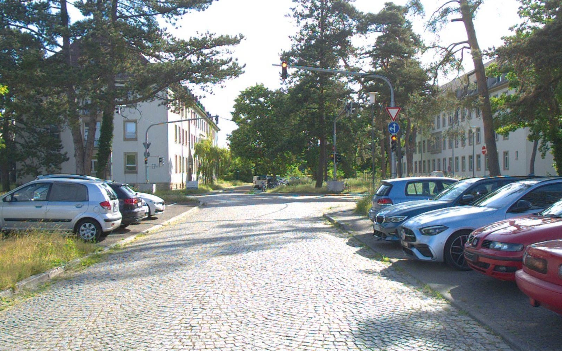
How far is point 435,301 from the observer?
7464mm

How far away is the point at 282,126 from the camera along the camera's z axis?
58452mm

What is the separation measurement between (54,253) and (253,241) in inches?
181

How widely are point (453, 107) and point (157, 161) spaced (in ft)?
129

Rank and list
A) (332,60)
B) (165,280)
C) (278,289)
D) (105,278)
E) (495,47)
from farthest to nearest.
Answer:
(332,60) > (495,47) > (105,278) > (165,280) > (278,289)

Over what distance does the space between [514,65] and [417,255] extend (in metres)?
8.92

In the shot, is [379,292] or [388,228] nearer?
[379,292]

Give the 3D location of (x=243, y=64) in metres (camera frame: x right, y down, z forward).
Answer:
(-2.18, -6.25, 33.33)

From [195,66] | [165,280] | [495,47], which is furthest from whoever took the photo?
[195,66]

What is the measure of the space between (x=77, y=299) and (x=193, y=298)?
61.0 inches

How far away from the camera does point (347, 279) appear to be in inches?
337

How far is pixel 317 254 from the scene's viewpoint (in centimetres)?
1133

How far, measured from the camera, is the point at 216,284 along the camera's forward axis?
26.4 feet

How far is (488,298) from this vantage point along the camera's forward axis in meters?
7.34

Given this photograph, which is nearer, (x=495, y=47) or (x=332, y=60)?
(x=495, y=47)

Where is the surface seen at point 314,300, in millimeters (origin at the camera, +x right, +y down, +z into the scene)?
(422, 1487, 7066)

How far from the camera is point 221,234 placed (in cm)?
1530

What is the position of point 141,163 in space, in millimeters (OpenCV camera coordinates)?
(-15482, -1278, 62610)

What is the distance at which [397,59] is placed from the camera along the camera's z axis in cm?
5605

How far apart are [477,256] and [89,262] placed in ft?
23.2

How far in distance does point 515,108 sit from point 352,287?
10218 mm

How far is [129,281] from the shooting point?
8539mm

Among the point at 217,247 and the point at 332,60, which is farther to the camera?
the point at 332,60
